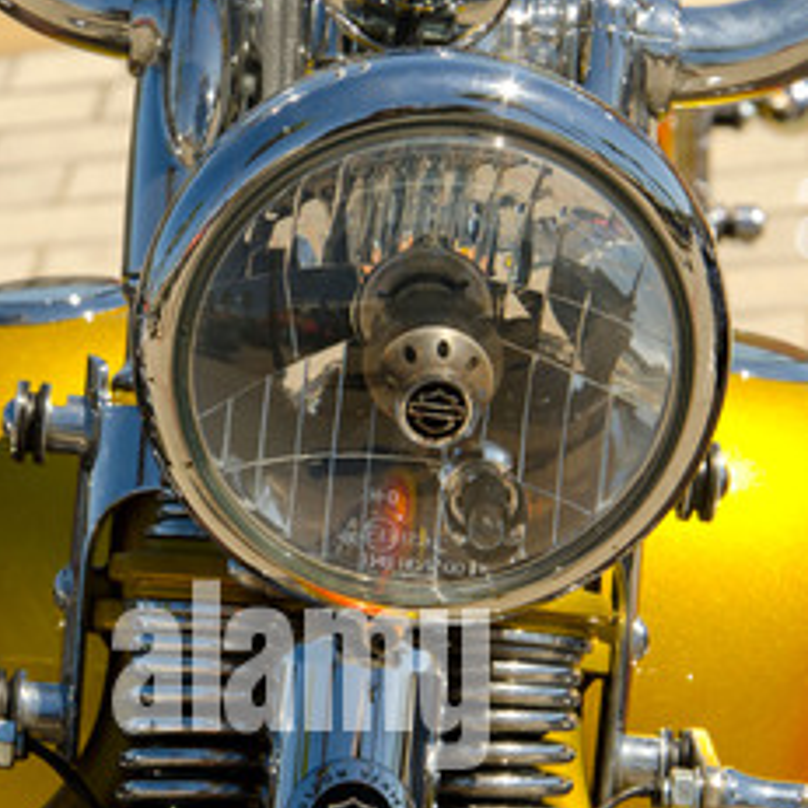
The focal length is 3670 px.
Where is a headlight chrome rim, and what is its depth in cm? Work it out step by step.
Pixel: (390, 117)
Edges: (145, 313), (711, 264)
Size in pixels = √((711 − 145)² + (313 − 264)²) = 568 px
Actual size ≈ 18.2 cm
Depth = focal length × actual size ÷ size in pixels = 3670 × 18.2 ÷ 568 = 117.6 cm
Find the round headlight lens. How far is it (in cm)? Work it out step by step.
Pixel: (435, 362)
Edges: (162, 417), (708, 299)
Size in pixels = √((708 − 162)² + (417 − 299)²) = 559 px
Actual size ≈ 18.3 cm
Depth = focal length × actual size ÷ size in pixels = 3670 × 18.3 ÷ 559 = 120.1 cm
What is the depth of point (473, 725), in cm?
123.5
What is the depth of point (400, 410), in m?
1.202
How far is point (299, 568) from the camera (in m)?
1.206
